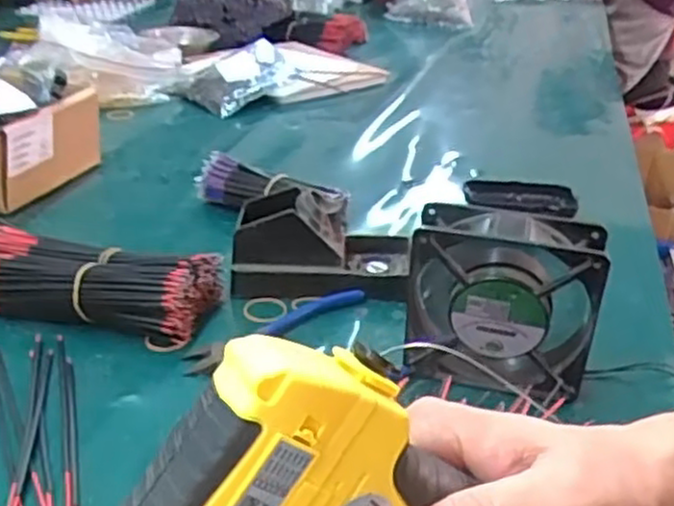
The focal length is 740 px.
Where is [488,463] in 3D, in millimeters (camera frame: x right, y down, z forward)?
(46, 63, 222)

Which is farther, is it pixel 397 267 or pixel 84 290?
pixel 397 267

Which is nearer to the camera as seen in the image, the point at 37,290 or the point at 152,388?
the point at 152,388

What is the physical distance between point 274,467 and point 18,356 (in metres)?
0.415

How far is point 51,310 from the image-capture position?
562 mm

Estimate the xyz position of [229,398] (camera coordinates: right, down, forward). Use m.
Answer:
(-0.025, 0.035, 0.177)

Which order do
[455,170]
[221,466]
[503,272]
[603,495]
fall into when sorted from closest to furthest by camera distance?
[221,466], [603,495], [503,272], [455,170]

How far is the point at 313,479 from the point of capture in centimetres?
18.4

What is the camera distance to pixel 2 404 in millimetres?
484

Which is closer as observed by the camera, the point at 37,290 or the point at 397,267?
the point at 37,290

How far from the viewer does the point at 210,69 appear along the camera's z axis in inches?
44.42

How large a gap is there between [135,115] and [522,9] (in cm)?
113.1

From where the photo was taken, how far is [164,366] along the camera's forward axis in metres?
0.525

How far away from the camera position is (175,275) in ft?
1.781

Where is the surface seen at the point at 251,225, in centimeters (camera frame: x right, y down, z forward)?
(-6.7, -2.2, 58.3)

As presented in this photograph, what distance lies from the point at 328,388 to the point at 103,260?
1.453 ft

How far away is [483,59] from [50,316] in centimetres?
120.7

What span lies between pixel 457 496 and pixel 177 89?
3.255 ft

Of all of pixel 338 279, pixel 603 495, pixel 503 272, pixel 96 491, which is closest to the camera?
pixel 603 495

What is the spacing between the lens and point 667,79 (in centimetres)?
237.5

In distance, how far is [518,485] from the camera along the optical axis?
0.661 ft

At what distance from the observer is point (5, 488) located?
0.423 metres

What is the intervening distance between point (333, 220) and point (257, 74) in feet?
1.745
